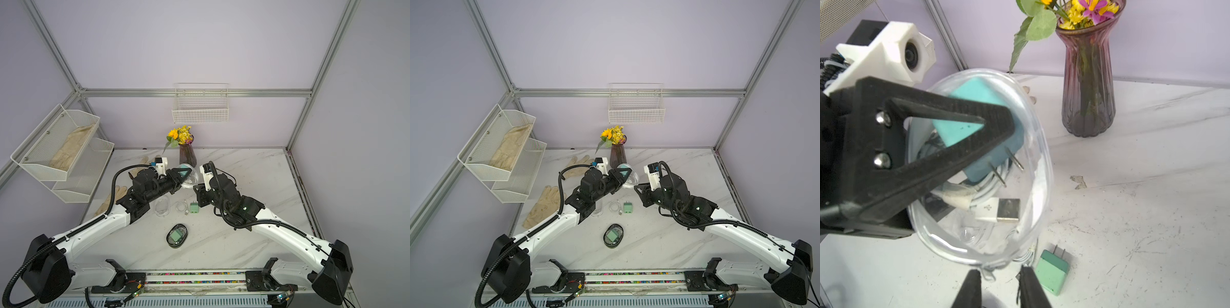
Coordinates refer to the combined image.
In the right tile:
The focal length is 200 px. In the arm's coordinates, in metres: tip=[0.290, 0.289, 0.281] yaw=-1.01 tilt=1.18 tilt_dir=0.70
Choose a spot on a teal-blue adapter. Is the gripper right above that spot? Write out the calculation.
Teal-blue adapter: at (974, 94)
Where the gripper would land: (998, 279)
Gap right in the image ~ -0.002 m
Gap up in the image ~ 0.084 m
Image right, in the arm's axes = (cos(yaw), sin(yaw)) = (cos(-1.01), sin(-1.01)) = (0.532, -0.847)
Image up, in the arm's axes = (-sin(yaw), cos(yaw)) = (0.847, 0.532)
Move = gap right * image right + gap up * image up = -0.002 * (0.532, -0.847) + 0.084 * (0.847, 0.532) = (0.070, 0.046) m
New position = tip + move = (0.290, 0.289) + (0.070, 0.046) = (0.360, 0.335) m
Length of the move = sqrt(0.070**2 + 0.046**2) = 0.084 m
Lined up (within 0.02 m)? 0.084 >= 0.02, so no
